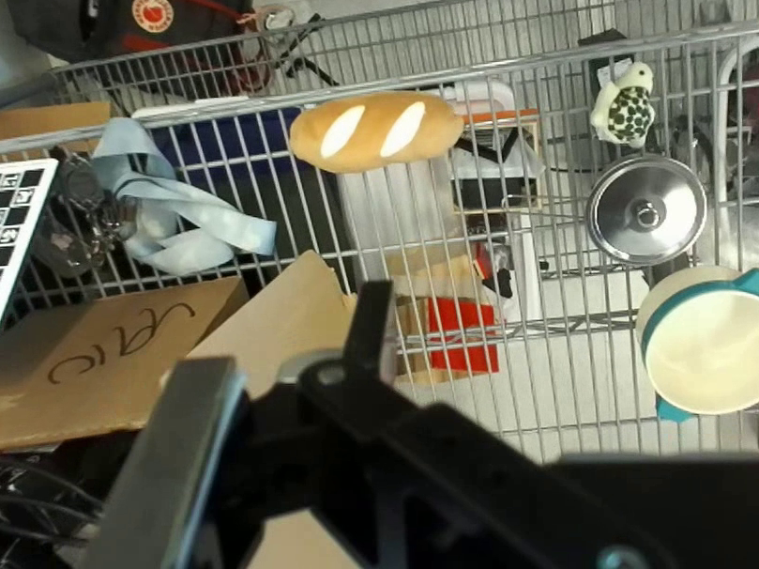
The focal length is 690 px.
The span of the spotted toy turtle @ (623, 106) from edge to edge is 5.2 cm.
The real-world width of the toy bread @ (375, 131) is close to 5.8 cm.
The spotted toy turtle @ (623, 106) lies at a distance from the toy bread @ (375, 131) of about 19.9 cm.
